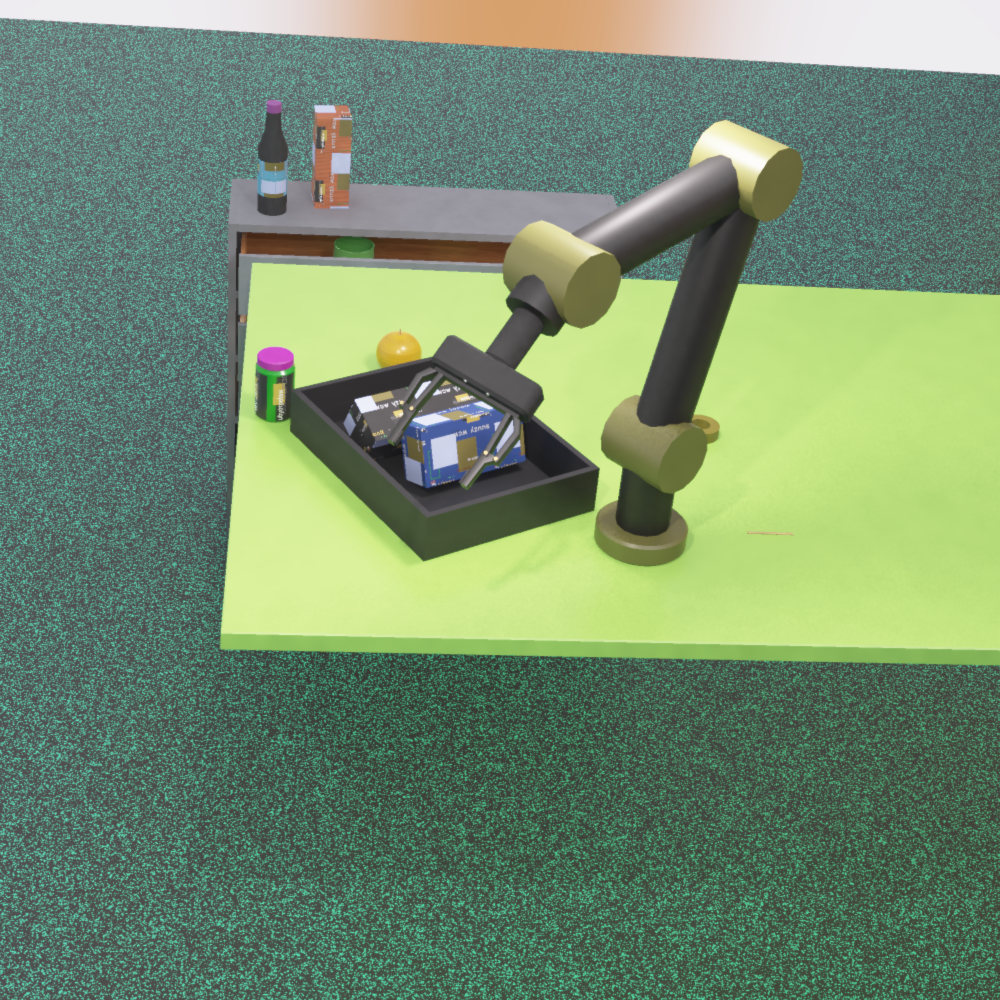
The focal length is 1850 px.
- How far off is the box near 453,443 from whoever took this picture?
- In camera coordinates, the box near 453,443 has a depth of 2.75 metres.
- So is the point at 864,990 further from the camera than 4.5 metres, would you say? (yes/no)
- no
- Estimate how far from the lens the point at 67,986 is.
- The image puts the point at 67,986 at a depth of 3.01 metres.
